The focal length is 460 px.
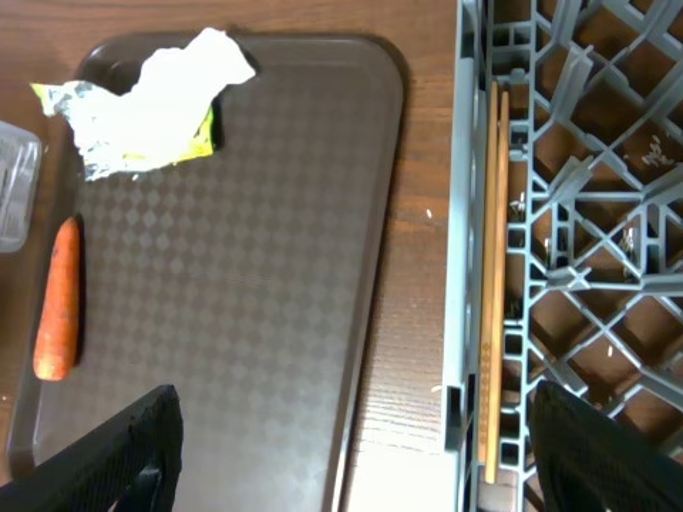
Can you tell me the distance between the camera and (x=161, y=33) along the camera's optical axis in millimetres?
405

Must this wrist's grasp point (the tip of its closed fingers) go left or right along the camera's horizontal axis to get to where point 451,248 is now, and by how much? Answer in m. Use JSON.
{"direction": "right", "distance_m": 0.050}

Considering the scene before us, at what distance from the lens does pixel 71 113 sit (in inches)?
15.31

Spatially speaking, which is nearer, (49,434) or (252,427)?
(252,427)

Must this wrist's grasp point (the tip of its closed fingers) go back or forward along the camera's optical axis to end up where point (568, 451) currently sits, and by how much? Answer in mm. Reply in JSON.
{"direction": "back", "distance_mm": 19}

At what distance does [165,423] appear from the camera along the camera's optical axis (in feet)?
0.278

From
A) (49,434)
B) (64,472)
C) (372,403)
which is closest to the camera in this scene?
(64,472)

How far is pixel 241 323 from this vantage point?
361 mm

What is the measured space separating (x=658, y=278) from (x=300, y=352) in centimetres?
23.6

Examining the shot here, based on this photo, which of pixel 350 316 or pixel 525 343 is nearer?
pixel 525 343

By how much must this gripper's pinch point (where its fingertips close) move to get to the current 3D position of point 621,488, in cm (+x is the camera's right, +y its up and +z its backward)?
(3.6, 0.2, 3.2)

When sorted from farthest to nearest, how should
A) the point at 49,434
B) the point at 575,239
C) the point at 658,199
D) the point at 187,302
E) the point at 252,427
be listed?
the point at 49,434 → the point at 187,302 → the point at 252,427 → the point at 575,239 → the point at 658,199

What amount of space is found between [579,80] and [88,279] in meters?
0.402

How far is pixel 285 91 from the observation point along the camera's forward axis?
0.363m

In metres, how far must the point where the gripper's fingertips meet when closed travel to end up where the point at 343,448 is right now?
0.248

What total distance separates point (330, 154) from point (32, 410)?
13.74 inches

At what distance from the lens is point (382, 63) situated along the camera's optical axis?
338 mm

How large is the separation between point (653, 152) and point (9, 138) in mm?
501

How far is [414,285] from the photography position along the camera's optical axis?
324 mm

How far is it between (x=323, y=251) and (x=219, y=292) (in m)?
0.092

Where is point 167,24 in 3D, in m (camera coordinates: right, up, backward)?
(-0.153, 0.204, -0.409)

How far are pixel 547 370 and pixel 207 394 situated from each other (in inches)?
9.85

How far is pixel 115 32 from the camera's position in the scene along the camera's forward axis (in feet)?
1.390

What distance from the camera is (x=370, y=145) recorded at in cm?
33.9

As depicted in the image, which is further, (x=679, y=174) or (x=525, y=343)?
(x=525, y=343)

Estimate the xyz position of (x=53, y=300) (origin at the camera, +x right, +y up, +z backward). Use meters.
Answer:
(-0.240, -0.038, -0.392)

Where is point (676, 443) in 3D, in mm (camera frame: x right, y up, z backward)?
(194, -108, -258)
